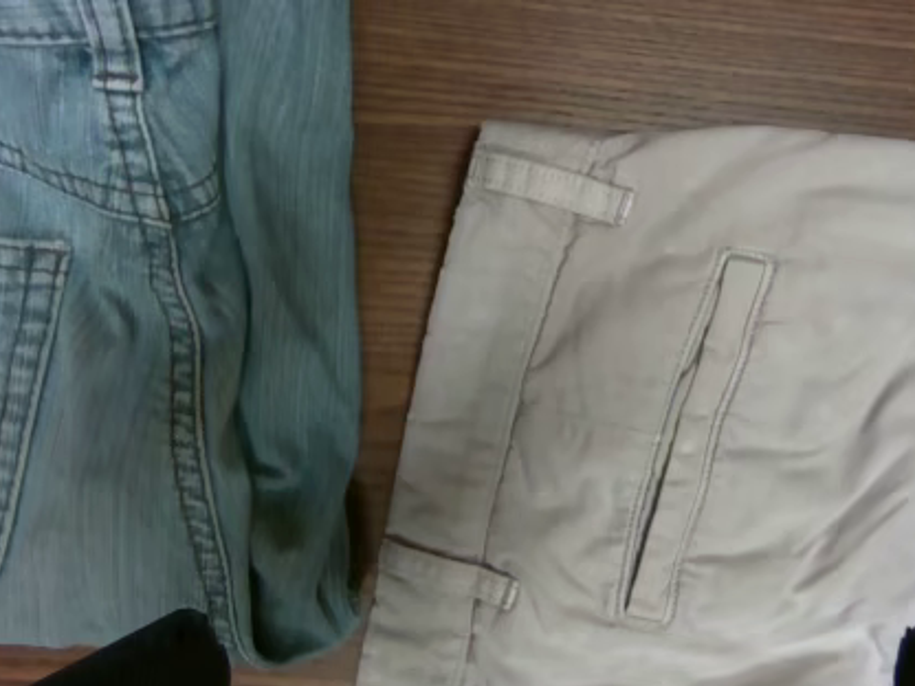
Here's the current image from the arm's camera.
Q: In a per-half count of items, which half's total, right or left, does the denim at pixel (108, 344) add to?
A) left
B) right
A: A
Q: To push the denim at pixel (108, 344) off the farther of the photo's left and right edges, which side of it do I poke, right or left?
A) left
B) right
A: A
Q: Tapping the khaki shorts at pixel (836, 388) on its right edge sends it which way, away from the centre or toward the centre of the image?
A) toward the centre
B) away from the centre
A: A
